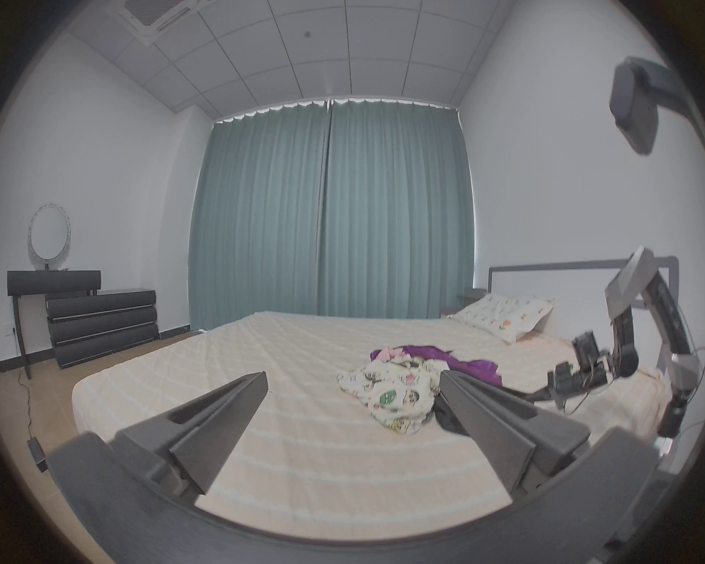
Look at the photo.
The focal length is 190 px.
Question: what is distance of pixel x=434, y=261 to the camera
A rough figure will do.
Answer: 1.83 metres.

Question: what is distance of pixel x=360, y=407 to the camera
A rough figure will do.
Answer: 0.43 metres.

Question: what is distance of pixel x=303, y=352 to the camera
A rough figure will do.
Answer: 0.77 metres.

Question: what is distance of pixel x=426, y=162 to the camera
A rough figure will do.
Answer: 1.79 metres.

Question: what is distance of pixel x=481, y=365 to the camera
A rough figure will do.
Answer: 0.54 metres.

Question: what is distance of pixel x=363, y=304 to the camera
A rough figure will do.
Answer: 1.86 metres.

